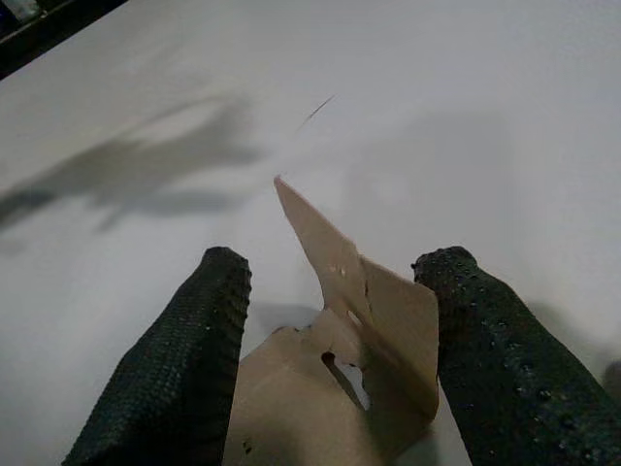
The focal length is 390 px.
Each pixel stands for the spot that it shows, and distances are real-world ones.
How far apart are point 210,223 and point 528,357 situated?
0.556 ft

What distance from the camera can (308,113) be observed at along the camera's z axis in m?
0.243

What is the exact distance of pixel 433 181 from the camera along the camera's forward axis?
0.166m

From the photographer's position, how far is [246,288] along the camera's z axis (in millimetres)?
99

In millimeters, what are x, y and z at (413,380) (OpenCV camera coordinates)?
(26, 38, 99)

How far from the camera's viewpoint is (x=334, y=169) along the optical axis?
19.7cm

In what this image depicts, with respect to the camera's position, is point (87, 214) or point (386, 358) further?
point (87, 214)

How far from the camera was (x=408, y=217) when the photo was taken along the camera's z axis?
15.8 centimetres

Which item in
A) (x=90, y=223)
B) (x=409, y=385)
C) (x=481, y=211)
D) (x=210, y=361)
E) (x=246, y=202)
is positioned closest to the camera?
(x=210, y=361)

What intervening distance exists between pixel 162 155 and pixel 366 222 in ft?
0.588

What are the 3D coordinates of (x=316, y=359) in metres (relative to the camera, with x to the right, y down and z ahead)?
(0.002, 0.042, 0.127)

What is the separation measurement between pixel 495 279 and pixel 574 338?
51mm

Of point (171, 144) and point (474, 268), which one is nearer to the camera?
point (474, 268)

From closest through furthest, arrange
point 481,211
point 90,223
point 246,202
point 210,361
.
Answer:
1. point 210,361
2. point 481,211
3. point 246,202
4. point 90,223

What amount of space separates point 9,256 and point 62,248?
0.050 meters

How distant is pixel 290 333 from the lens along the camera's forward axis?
13.8 centimetres

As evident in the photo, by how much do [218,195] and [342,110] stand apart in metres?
0.087

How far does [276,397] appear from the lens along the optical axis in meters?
0.123

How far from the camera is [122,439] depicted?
5.4 cm

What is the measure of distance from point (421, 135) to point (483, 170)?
39 millimetres

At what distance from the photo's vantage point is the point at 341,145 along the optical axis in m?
0.208

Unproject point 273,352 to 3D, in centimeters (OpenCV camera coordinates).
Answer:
(-1.3, 4.2, 13.5)

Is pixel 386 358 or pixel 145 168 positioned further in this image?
pixel 145 168
